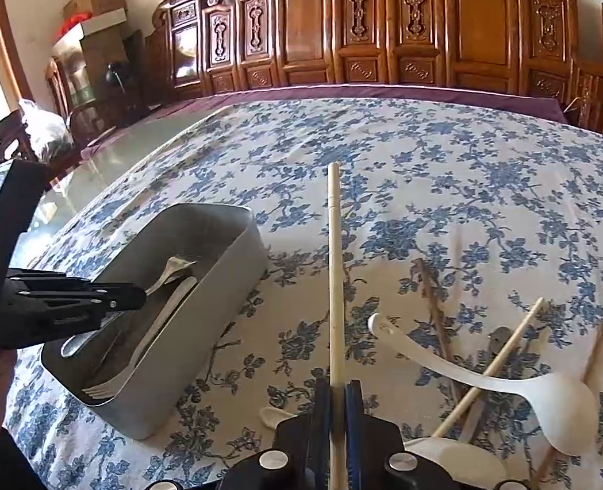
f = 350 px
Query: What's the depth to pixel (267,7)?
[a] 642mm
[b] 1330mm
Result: b
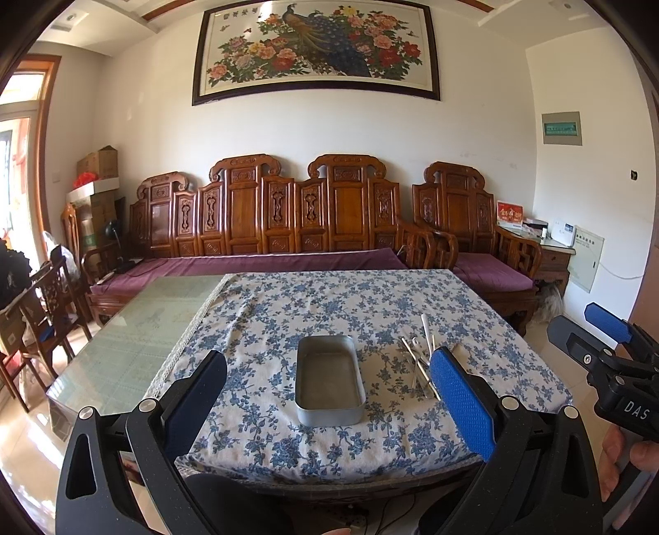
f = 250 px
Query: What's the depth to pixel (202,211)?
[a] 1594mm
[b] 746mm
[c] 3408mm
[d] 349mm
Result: a
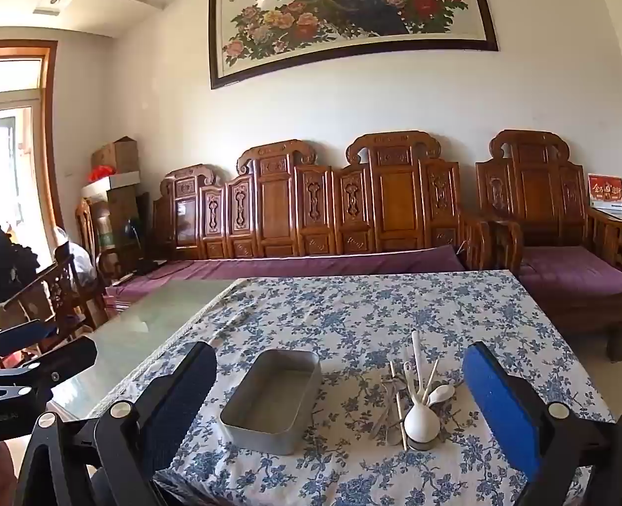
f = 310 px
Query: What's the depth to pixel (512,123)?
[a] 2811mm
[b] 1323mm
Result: b
